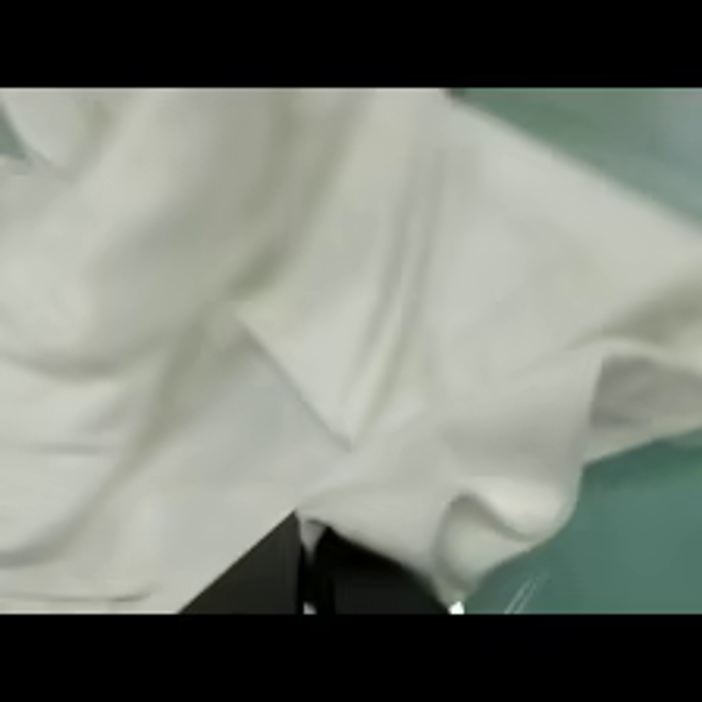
Prompt: In this photo, does point [252, 568] lie less than 10 in from the point the shot was taken from?
Response: yes

Prompt: In this photo, does point [700, 481] lie less than 5 in from the point the shot was taken from?
Response: no

Prompt: Say how far point [252, 568] is from point [700, 481].
Response: 4.4 in

